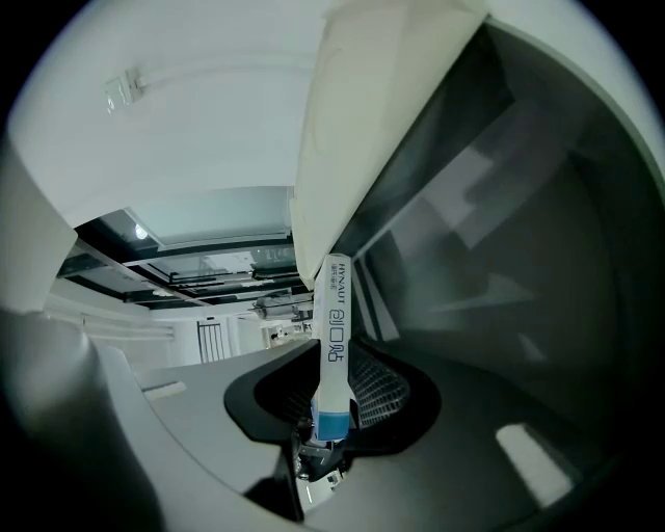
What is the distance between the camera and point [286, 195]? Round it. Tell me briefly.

It's 1.0 metres away.

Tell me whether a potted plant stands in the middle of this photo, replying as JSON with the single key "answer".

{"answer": "no"}

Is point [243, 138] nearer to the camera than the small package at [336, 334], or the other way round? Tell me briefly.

The small package at [336, 334], by the look of it.

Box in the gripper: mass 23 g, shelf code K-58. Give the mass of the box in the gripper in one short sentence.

The box in the gripper has a mass of 23 g.

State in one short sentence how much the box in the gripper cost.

The photo doesn't show what the box cost, so I can't tell.

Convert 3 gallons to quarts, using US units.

12 quarts

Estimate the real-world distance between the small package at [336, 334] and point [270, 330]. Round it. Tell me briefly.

Estimated: 5.0 metres.

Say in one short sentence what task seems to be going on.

A gripper seems to be holding or picking up a slim white and blue box with printed lettering.

